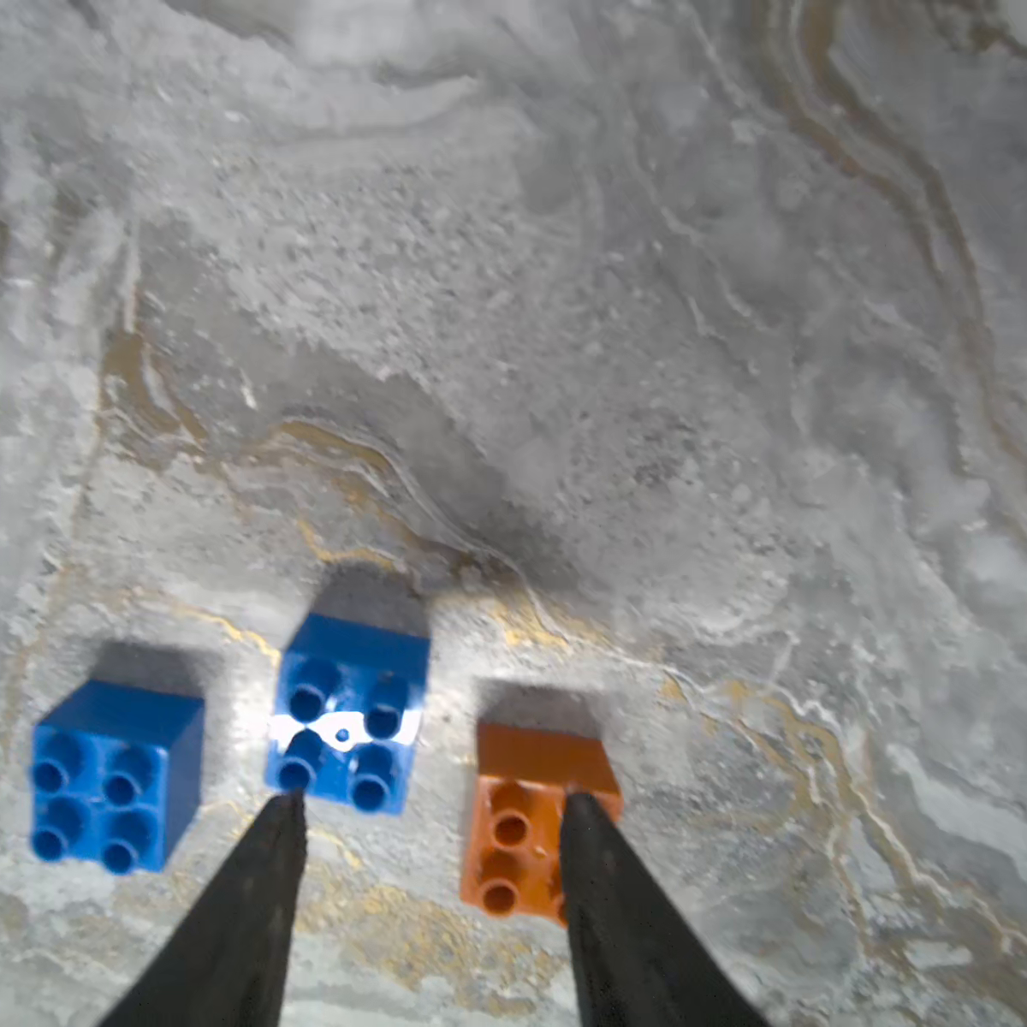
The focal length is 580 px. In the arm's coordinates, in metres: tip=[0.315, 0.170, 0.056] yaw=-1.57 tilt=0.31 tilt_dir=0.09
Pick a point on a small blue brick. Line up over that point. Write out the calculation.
Small blue brick: at (120, 739)
Spot straight below the gripper: (444, 692)
Gap right in the picture ≈ -0.072 m
Gap up in the picture ≈ -0.005 m
Picture right, in the arm's axes = (cos(yaw), sin(yaw)) = (cos(-1.57), sin(-1.57)) = (0.001, -1.000)
Picture up, in the arm's axes = (-sin(yaw), cos(yaw)) = (1.000, 0.001)
Move = gap right × picture right + gap up × picture up = -0.072 × (0.001, -1.000) + (-0.005) × (1.000, 0.001) = (-0.005, 0.072) m
Target = tip + move = (0.315, 0.170) + (-0.005, 0.072) = (0.310, 0.242) m
Length of the move = √((-0.005)² + 0.072²) = 0.072 m
Lined up already (within 0.02 m)? 0.072 ≥ 0.02, so no
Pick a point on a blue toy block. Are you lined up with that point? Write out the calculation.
Blue toy block: at (353, 668)
Spot straight below the gripper: (444, 692)
Gap right in the picture ≈ -0.019 m
Gap up in the picture ≈ 0.013 m
Picture right, in the arm's axes = (cos(yaw), sin(yaw)) = (cos(-1.57), sin(-1.57)) = (0.001, -1.000)
Picture up, in the arm's axes = (-sin(yaw), cos(yaw)) = (1.000, 0.001)
Move = gap right × picture right + gap up × picture up = -0.019 × (0.001, -1.000) + 0.013 × (1.000, 0.001) = (0.013, 0.019) m
Target = tip + move = (0.315, 0.170) + (0.013, 0.019) = (0.328, 0.189) m
Length of the move = √(0.013² + 0.019²) = 0.023 m
Lined up (within 0.02 m)? 0.023 ≥ 0.02, so no
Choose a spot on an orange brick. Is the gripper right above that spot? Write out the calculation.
Orange brick: at (531, 764)
Spot straight below the gripper: (444, 692)
Gap right in the picture ≈ 0.020 m
Gap up in the picture ≈ -0.010 m
Picture right, in the arm's axes = (cos(yaw), sin(yaw)) = (cos(-1.57), sin(-1.57)) = (0.001, -1.000)
Picture up, in the arm's axes = (-sin(yaw), cos(yaw)) = (1.000, 0.001)
Move = gap right × picture right + gap up × picture up = 0.020 × (0.001, -1.000) + (-0.010) × (1.000, 0.001) = (-0.010, -0.020) m
Target = tip + move = (0.315, 0.170) + (-0.010, -0.020) = (0.305, 0.150) m
Length of the move = √((-0.010)² + (-0.020)²) = 0.022 m
Lined up (within 0.02 m)? 0.022 ≥ 0.02, so no
